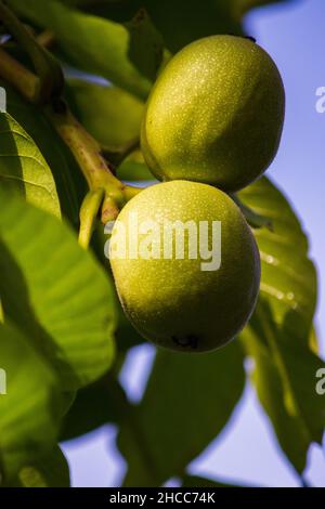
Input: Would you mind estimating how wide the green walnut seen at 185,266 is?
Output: 4.5 cm
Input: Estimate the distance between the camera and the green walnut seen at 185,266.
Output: 36.8 cm
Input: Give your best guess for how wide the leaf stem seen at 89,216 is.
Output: 0.4 cm
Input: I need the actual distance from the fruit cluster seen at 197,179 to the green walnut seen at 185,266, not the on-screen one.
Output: 3.7 cm
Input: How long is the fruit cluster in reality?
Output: 8.8 cm
